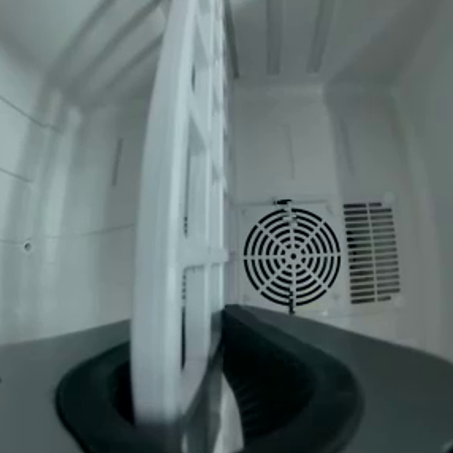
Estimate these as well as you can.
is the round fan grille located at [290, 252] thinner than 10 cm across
yes
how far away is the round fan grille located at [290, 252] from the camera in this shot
It's 19 cm away.
